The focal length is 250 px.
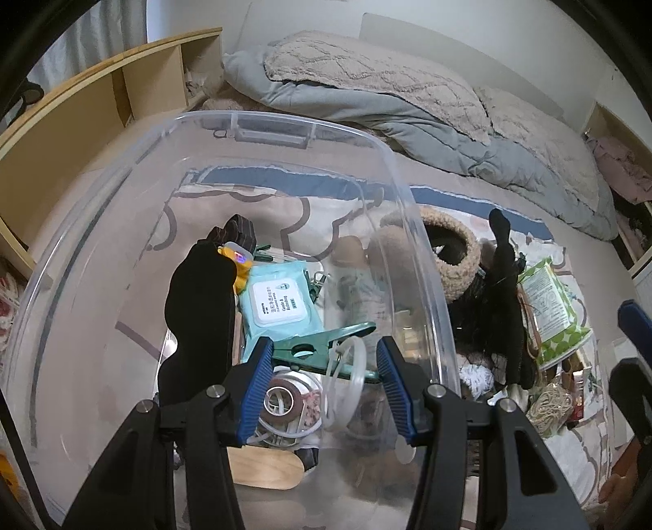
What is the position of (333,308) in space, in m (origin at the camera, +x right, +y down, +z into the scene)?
(0.014, 0.039, 0.340)

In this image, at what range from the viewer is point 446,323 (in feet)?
0.416

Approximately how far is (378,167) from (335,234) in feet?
0.590

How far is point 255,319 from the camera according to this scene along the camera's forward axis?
0.275 meters

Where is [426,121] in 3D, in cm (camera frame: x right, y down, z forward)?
(27.8, -43.0, 54.0)

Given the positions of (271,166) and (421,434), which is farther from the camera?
(271,166)

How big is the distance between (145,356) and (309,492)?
0.252 metres

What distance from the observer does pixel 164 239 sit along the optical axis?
331mm

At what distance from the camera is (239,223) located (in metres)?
0.320

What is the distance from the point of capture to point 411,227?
0.545 feet

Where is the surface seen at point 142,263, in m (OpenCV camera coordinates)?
(-0.271, -0.024, 0.303)

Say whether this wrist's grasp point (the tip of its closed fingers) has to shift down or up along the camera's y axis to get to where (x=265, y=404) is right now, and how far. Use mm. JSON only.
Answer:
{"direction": "down", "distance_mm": 85}

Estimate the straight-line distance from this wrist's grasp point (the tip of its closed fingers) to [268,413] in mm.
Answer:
132

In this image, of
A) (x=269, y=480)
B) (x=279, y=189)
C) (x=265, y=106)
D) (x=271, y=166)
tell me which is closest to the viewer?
(x=269, y=480)

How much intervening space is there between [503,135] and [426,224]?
2.092ft

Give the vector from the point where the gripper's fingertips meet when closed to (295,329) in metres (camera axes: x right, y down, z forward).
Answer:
(-0.031, 0.021, 0.146)

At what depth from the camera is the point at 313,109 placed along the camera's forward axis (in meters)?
0.526

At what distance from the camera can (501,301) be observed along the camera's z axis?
271 millimetres

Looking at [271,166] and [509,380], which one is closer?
[509,380]

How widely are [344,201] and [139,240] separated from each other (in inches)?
14.12

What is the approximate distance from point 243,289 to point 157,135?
21.4 centimetres

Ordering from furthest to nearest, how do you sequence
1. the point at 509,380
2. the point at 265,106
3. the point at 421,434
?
the point at 265,106 → the point at 509,380 → the point at 421,434

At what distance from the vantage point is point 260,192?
41.1cm

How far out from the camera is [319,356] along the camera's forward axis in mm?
110

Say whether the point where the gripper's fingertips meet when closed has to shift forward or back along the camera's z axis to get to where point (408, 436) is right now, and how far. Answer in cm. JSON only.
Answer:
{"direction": "back", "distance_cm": 6.7}

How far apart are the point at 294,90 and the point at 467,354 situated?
0.672 m

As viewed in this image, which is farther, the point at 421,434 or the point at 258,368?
the point at 258,368
